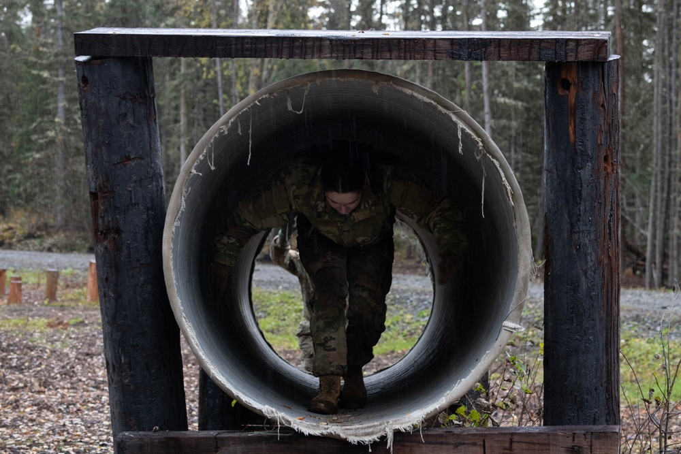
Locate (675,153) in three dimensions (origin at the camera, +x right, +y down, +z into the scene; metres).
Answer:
(10.68, -2.34, 22.34)

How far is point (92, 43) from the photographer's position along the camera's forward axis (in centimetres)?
339

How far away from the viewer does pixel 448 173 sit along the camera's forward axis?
4.70 metres

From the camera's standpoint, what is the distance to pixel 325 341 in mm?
4109

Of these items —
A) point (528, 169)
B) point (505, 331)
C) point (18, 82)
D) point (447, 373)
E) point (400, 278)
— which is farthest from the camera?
point (18, 82)

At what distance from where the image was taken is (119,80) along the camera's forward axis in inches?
136

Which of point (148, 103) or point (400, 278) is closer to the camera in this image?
point (148, 103)

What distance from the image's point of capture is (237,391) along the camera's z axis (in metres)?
3.18

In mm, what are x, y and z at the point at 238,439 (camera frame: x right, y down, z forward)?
(-491, 1019, 3365)

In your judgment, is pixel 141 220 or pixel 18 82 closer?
pixel 141 220

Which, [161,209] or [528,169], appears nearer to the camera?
[161,209]

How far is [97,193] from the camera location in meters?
3.52

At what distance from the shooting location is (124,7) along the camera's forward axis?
30.3 meters

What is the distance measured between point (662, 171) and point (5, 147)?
93.8ft

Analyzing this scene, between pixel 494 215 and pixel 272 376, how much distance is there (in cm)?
187

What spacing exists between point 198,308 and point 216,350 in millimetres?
247

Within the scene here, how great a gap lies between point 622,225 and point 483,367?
23555 mm

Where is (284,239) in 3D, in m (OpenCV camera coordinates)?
(-0.55, 0.13, 6.98)

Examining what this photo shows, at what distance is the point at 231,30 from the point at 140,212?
1.03 metres

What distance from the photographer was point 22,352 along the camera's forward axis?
29.2 feet

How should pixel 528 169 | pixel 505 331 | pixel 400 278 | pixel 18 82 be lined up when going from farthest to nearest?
pixel 18 82 > pixel 528 169 > pixel 400 278 > pixel 505 331

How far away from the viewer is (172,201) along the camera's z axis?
325 centimetres

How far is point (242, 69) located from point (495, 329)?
23679 mm
